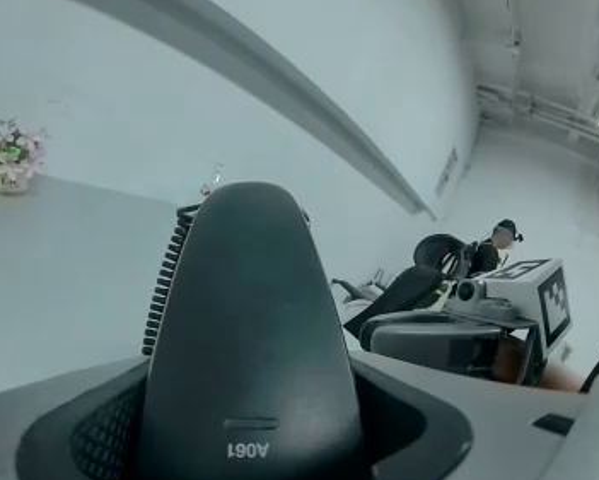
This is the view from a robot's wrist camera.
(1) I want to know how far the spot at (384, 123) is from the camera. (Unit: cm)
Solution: Maybe 146.7cm.
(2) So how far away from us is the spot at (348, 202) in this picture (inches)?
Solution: About 72.7in from the camera.
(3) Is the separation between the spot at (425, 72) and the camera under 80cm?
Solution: No.
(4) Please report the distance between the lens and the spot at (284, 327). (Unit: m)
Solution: 0.097m or so.
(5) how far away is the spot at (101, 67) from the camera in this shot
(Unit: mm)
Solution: It's roughly 555mm from the lens.
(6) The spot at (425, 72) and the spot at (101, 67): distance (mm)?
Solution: Somewhere around 1904mm.
